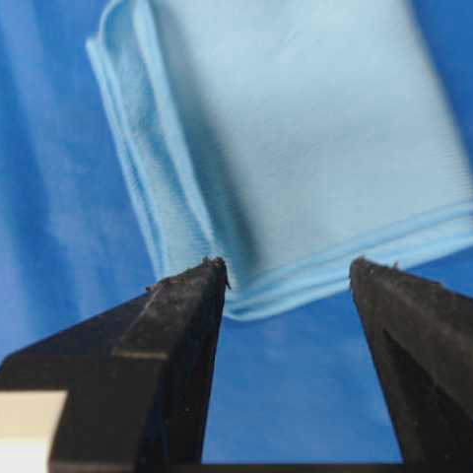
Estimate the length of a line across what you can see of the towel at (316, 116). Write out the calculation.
Actual size ~ 14.6 cm
Edge pixels: (125, 180), (435, 77)
Size in the image = sqrt((435 - 125)**2 + (180 - 77)**2) = 327 px
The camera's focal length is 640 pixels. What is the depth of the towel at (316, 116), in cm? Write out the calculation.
Depth = focal length * actual size / size in the image = 640 * 14.6 / 327 = 28.6 cm
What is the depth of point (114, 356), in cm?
8.6
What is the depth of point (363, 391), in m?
0.277
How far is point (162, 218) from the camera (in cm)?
27.8
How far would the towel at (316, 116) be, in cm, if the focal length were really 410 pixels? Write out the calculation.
Depth = focal length * actual size / size in the image = 410 * 14.6 / 327 = 18.3 cm
